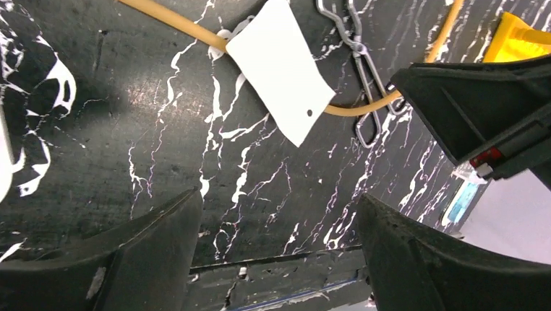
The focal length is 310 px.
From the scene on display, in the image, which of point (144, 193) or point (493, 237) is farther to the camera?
point (493, 237)

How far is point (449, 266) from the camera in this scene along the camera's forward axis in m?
0.062

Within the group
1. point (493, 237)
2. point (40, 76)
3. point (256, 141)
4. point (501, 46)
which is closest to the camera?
point (40, 76)

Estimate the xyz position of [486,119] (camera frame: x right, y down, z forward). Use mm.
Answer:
(137, -24, 199)

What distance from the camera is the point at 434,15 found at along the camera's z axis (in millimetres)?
306

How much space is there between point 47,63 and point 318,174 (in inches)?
9.27

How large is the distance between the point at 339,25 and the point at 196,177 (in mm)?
159

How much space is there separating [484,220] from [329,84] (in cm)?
68.7

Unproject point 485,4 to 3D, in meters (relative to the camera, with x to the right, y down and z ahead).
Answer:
(0.242, -0.174, 0.350)

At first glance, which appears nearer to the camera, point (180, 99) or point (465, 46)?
point (180, 99)

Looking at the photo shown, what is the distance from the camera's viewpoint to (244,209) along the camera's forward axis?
279mm

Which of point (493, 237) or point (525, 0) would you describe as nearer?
point (525, 0)

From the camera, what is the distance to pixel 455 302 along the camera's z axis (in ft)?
0.195

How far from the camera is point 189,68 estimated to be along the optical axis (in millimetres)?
192

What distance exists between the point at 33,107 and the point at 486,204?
85.5cm

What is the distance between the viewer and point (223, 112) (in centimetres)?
22.1

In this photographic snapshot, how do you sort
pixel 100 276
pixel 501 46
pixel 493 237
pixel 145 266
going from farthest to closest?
pixel 493 237 > pixel 501 46 > pixel 145 266 > pixel 100 276

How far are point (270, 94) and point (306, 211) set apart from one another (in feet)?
0.524

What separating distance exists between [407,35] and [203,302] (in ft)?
1.077

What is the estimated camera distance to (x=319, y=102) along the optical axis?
0.254m

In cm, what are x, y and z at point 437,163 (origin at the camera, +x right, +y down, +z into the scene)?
(25.2, 1.2, 47.9)

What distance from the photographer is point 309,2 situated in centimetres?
21.8

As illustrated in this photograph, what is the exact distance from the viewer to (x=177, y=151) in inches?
8.44
